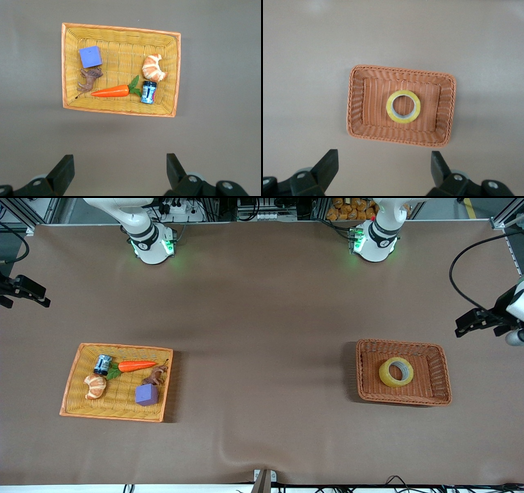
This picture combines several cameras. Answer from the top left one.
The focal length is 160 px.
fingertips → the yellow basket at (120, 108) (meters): 0.398
